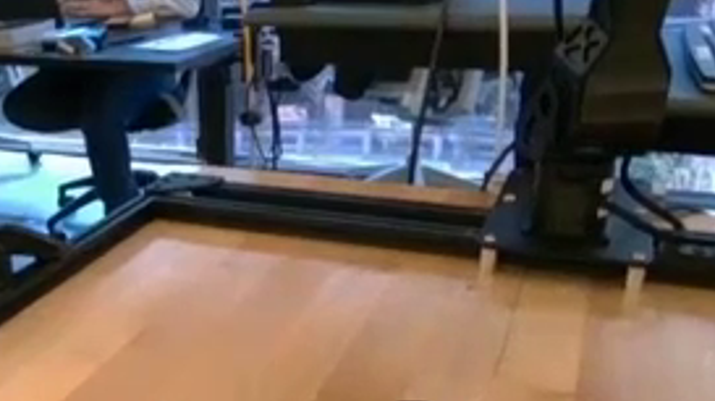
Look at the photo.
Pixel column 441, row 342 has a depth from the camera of 58.9 cm.
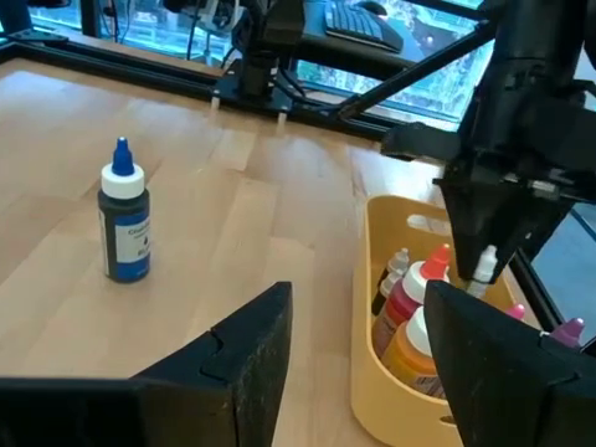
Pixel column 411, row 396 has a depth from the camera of 21.8 cm.
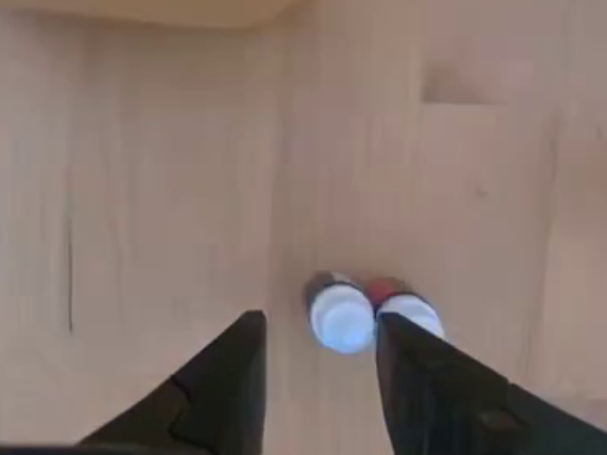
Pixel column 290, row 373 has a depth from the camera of 17.0 cm.
